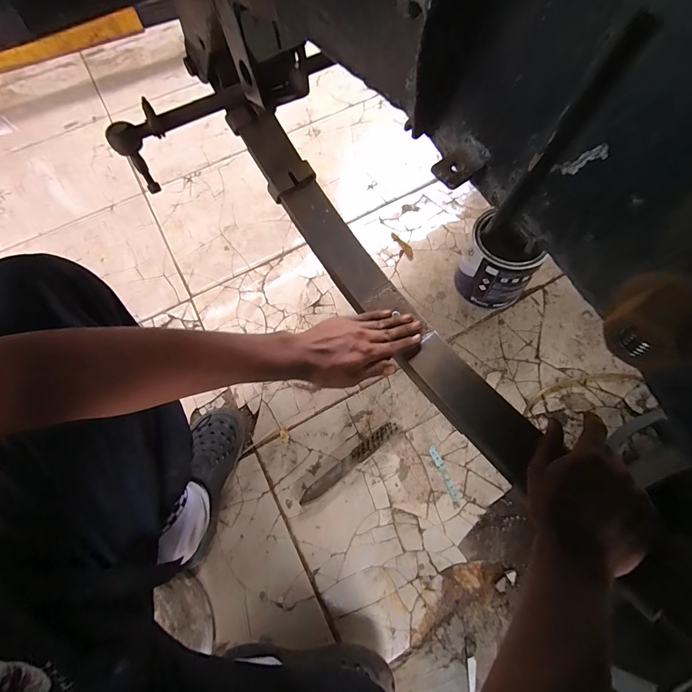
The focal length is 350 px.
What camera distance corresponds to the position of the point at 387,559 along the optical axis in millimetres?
592

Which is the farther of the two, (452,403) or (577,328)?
(577,328)

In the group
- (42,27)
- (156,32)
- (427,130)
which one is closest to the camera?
(427,130)

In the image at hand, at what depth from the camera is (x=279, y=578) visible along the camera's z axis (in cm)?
58.0

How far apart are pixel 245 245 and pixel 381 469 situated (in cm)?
61.7

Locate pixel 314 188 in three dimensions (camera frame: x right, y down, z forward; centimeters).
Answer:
(-4.8, -24.2, 53.7)

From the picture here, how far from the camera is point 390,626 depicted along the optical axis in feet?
1.812

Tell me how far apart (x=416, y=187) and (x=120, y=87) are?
100.0 cm

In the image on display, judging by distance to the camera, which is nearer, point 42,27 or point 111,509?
point 111,509

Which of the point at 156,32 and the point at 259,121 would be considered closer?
the point at 259,121

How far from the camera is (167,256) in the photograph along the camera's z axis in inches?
33.71

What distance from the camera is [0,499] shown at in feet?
1.107

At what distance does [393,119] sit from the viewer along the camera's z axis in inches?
39.61

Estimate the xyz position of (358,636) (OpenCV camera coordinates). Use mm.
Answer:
(20, 454, 545)

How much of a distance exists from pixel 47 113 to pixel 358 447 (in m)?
1.356

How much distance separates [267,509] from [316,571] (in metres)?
0.131

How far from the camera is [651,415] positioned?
608 millimetres

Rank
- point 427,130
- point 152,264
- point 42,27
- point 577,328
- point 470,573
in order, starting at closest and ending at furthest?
point 427,130 → point 42,27 → point 470,573 → point 577,328 → point 152,264

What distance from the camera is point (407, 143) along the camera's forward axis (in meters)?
0.975

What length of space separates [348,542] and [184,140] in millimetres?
1121

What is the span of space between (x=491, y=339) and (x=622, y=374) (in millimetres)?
244

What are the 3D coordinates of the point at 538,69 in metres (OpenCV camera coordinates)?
(0.097, -0.139, 0.176)

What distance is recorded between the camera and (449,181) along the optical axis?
19.2cm
